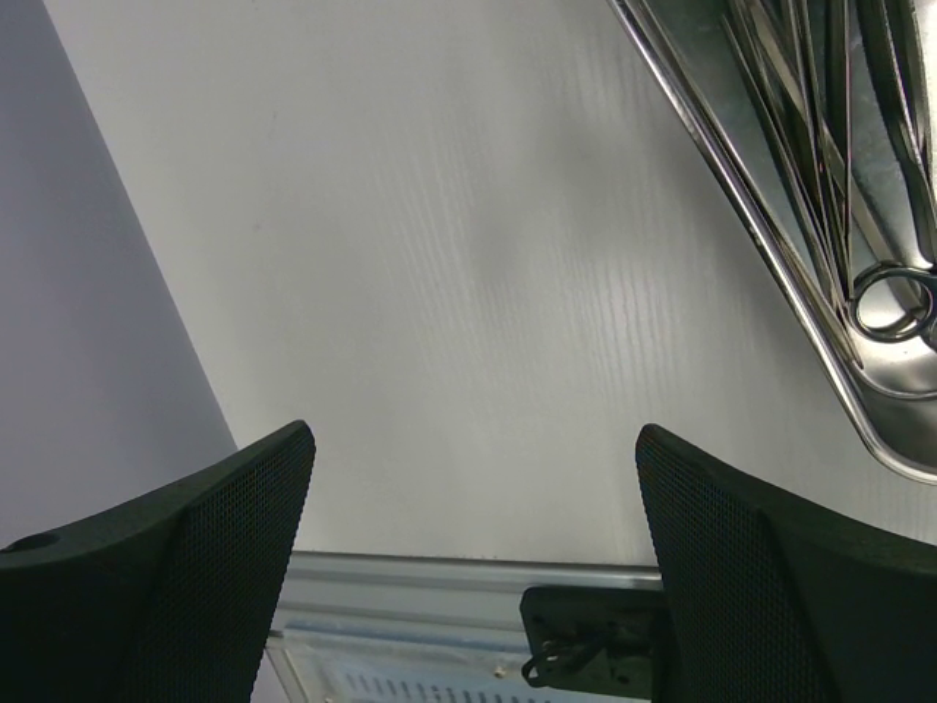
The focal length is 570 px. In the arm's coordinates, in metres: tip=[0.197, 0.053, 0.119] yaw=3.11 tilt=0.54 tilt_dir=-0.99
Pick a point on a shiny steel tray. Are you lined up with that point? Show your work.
Shiny steel tray: at (886, 384)
Going straight down, the gripper lands at: (559, 304)
Offset right in the image ≈ 0.125 m
Offset up in the image ≈ -0.015 m
Image right, in the arm's axes = (cos(yaw), sin(yaw)) = (cos(3.11), sin(3.11)) = (-1.000, 0.032)
Image up, in the arm's axes = (-sin(yaw), cos(yaw)) = (-0.032, -1.000)
Move = offset right * image right + offset up * image up = 0.125 * (-1.000, 0.032) + (-0.015) * (-0.032, -1.000) = (-0.125, 0.019) m
Goal = tip + move = (0.197, 0.053) + (-0.125, 0.019) = (0.072, 0.072) m
Length of the move = sqrt((-0.125)^2 + 0.019^2) = 0.126 m
Lined up (within 0.02 m)? 0.126 >= 0.02, so no
